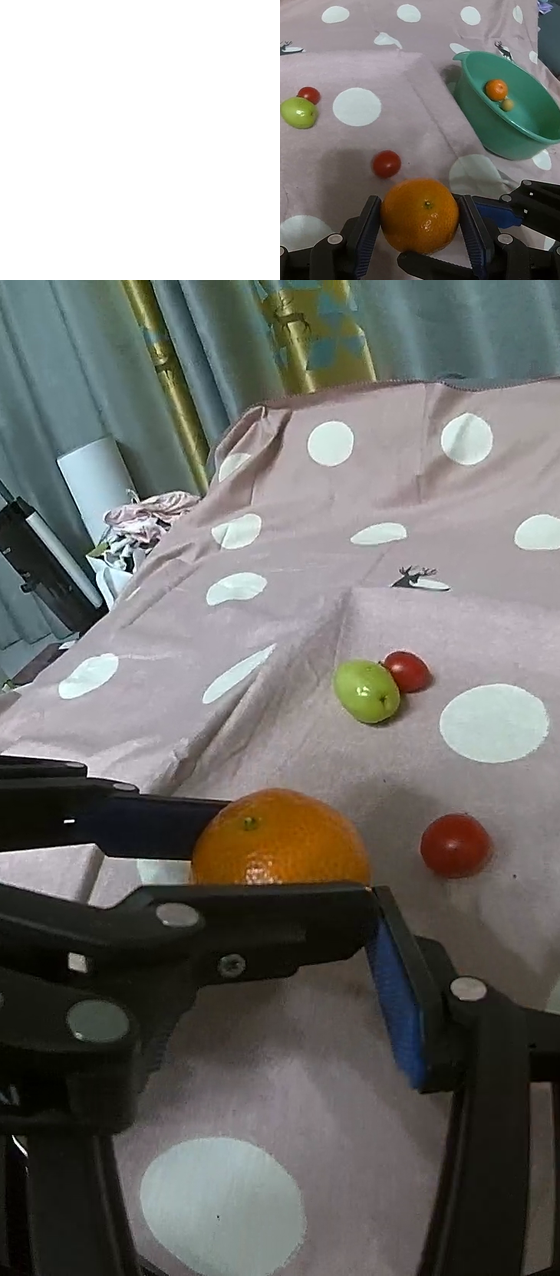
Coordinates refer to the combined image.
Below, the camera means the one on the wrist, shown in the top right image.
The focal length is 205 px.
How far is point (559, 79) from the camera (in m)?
0.60
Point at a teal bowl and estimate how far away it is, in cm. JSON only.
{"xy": [519, 147], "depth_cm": 25.2}
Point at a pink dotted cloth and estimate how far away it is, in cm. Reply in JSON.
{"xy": [357, 21], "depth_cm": 40.0}
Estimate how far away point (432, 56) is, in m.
0.40
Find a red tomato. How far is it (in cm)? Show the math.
Position in the image: (385, 163)
Opposite edges: (372, 171), (400, 157)
Span in pixels = sqrt((400 - 372)^2 + (171 - 157)^2) = 31 px
Actual span: about 3.3 cm
Distance from the camera = focal length * actual span / span in pixels = 205 * 3.3 / 31 = 21.8 cm
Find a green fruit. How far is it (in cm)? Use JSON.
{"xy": [299, 113], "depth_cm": 20.3}
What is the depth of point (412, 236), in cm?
9.5
